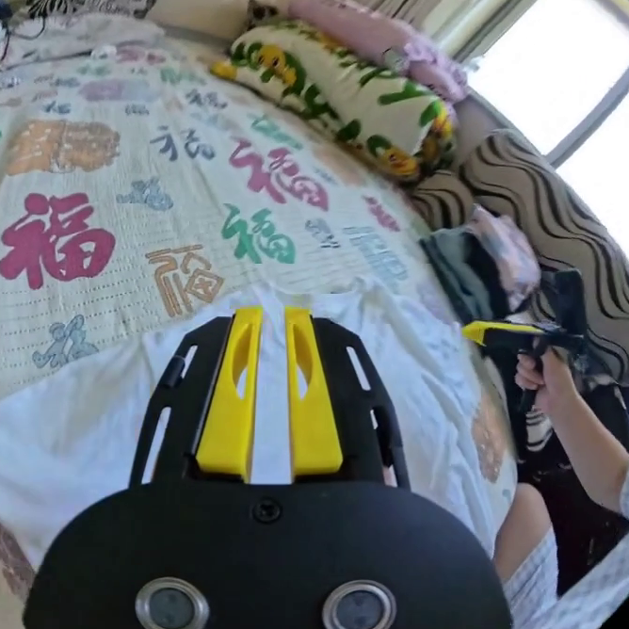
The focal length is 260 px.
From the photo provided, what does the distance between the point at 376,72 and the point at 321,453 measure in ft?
3.422

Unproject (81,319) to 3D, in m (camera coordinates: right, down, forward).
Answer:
(-0.203, 0.007, 0.174)

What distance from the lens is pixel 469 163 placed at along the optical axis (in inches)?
32.96

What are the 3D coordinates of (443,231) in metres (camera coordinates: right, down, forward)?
(0.382, -0.236, 0.711)

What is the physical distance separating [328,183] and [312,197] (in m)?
0.117

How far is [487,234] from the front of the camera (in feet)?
2.073

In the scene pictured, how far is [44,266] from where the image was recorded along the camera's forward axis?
163 millimetres

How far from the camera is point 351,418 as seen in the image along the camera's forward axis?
2.94 inches

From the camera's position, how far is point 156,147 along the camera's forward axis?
0.316 meters

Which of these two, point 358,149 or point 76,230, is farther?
point 358,149

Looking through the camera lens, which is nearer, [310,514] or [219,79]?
[310,514]

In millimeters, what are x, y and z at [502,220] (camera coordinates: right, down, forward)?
(615, -286, 709)

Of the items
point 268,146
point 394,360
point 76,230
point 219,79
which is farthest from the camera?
point 219,79

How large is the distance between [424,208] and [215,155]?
799mm

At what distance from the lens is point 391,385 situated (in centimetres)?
36.0

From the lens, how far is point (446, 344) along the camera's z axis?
525 mm

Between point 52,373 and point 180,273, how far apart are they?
0.529ft

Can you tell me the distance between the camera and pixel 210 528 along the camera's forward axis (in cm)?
4.1

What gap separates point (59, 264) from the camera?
17.5 cm

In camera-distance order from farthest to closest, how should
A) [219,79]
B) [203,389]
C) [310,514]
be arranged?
1. [219,79]
2. [203,389]
3. [310,514]

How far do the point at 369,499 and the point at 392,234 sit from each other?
653 mm

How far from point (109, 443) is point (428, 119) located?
99.3cm

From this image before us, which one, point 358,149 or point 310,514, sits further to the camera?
point 358,149
